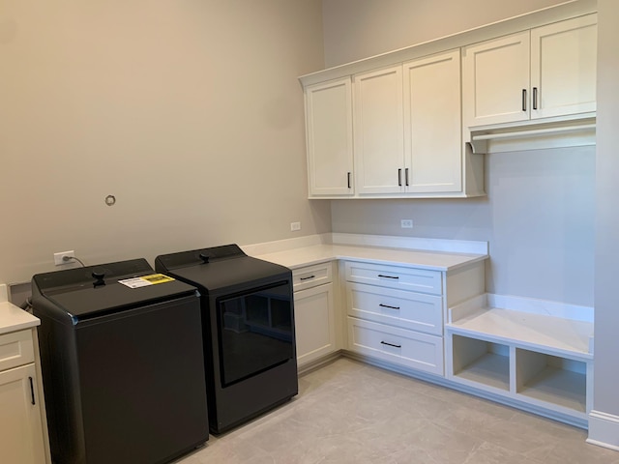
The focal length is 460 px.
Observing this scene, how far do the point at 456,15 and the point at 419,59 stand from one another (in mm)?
485

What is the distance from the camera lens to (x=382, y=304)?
344 centimetres

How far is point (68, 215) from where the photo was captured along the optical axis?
2.77 m

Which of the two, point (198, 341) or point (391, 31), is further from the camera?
point (391, 31)

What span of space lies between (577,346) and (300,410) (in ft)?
5.58

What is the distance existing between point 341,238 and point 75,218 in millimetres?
2364

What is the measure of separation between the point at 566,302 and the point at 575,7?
1803 mm

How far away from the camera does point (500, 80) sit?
292 centimetres

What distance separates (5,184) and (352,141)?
2.47 meters

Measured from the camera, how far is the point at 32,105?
2615 mm

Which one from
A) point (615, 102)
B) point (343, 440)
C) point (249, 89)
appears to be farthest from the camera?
point (249, 89)

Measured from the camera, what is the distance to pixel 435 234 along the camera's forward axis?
3697 millimetres

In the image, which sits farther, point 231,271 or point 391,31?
point 391,31

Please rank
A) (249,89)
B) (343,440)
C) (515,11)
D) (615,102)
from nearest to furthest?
1. (615,102)
2. (343,440)
3. (515,11)
4. (249,89)

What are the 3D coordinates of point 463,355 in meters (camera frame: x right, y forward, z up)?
(1.07, 3.21, -0.86)

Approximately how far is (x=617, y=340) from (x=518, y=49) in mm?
1762

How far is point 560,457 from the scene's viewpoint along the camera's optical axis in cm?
235

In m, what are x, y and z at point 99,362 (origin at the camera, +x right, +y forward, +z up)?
(-0.99, 2.17, -0.61)

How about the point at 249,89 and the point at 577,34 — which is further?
the point at 249,89

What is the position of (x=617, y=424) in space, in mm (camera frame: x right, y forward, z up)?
(1578, 2357, -989)

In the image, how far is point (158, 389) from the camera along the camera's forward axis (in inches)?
94.0

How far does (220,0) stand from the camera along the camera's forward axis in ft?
11.4

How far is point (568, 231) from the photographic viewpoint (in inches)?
118
